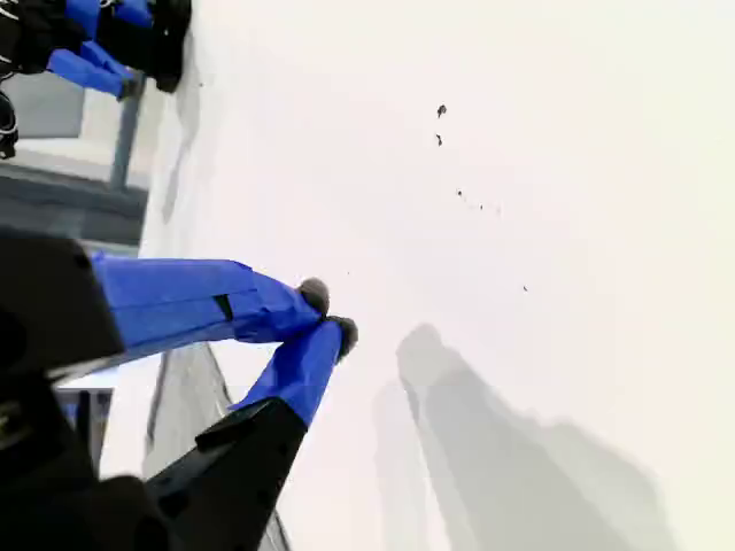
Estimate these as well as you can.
Prompt: Order the point at (603, 356) and the point at (285, 77) by distance to the camera: which is closest?
Response: That's the point at (603, 356).

Prompt: the point at (288, 62) vs the point at (616, 520), which is further away
Response: The more distant is the point at (288, 62).

Prompt: I need to know: is the point at (182, 428) over 70 centimetres from the camera?
Response: nope

Prompt: What is the depth value of the point at (287, 64), in cm? Round it.
Response: About 27 centimetres from the camera.

Prompt: If you stretched a string from the point at (616, 520) straight to the point at (343, 178), how long would it be, in cm? Round it.
Response: I get 15 centimetres.

Prompt: Estimate depth: the point at (343, 178). [cm] Round it.
Response: Somewhere near 20 centimetres.

Prompt: I need the actual distance from the point at (182, 428) to the point at (287, 64), not the on-screen one. [cm] Round it.
Response: Approximately 25 centimetres.

Prompt: Can you measure the point at (603, 356) to the point at (285, 77), in cm? Round it.
Response: About 22 centimetres.

